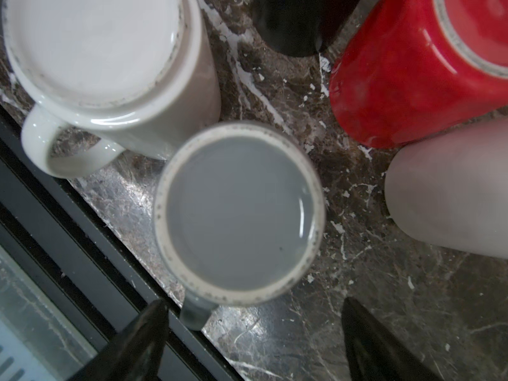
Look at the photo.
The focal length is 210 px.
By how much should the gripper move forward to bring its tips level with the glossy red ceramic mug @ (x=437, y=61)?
0.043 metres

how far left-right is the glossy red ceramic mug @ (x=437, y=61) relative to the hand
right 0.078 metres

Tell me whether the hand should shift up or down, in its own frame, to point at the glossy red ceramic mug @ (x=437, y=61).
up

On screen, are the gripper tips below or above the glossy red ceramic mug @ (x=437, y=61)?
below

